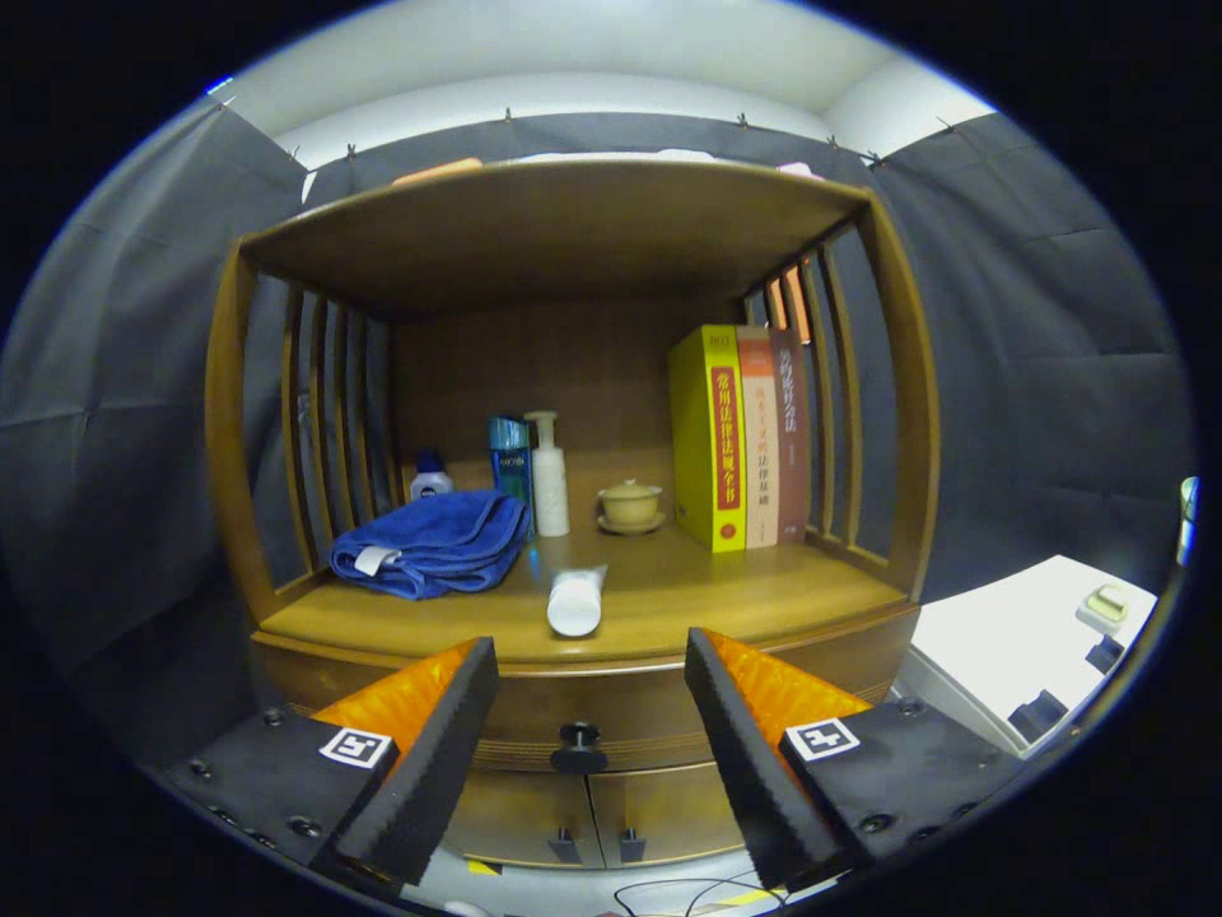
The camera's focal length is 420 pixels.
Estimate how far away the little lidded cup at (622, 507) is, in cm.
56.7
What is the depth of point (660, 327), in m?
0.600
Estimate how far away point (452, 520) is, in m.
0.410
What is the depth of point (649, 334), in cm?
60.2
